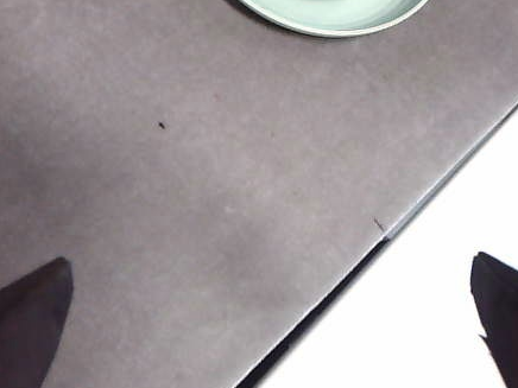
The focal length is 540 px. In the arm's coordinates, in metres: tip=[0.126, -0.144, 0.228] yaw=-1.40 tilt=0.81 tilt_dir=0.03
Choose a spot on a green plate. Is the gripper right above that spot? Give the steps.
Green plate: at (377, 6)
Where the gripper would land: (224, 348)
Gap right in the image ~ 0.109 m
Gap up in the image ~ 0.249 m
Image right, in the arm's axes = (cos(yaw), sin(yaw)) = (cos(-1.40), sin(-1.40)) = (0.170, -0.985)
Image up, in the arm's axes = (-sin(yaw), cos(yaw)) = (0.985, 0.170)
Move = gap right * image right + gap up * image up = 0.109 * (0.170, -0.985) + 0.249 * (0.985, 0.170) = (0.264, -0.065) m
Target = tip + move = (0.126, -0.144) + (0.264, -0.065) = (0.390, -0.209) m
Distance to move = sqrt(0.264**2 + (-0.065)**2) = 0.272 m
Lined up (within 0.02 m)? 0.272 >= 0.02, so no
